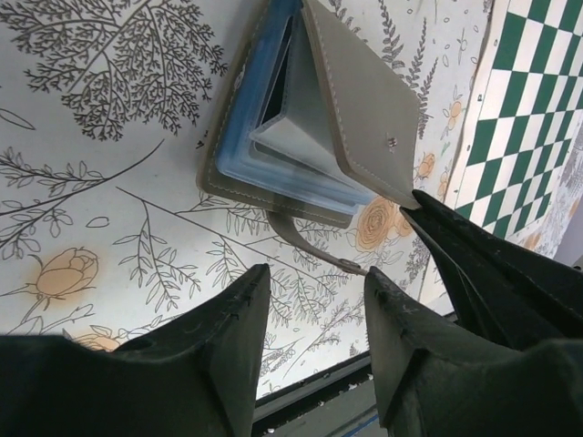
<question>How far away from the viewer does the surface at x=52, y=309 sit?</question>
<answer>0.137 m or so.</answer>
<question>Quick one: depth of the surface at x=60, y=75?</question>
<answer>0.114 m, roughly.</answer>
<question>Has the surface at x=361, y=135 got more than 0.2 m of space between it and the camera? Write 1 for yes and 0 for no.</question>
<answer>0</answer>
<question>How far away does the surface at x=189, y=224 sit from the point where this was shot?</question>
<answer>Approximately 0.160 m.</answer>
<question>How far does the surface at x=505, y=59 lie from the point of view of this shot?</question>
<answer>That's 0.279 m.</answer>
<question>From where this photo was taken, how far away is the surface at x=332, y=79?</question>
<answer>I'd estimate 0.120 m.</answer>
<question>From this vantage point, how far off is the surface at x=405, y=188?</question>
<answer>Estimated at 0.161 m.</answer>
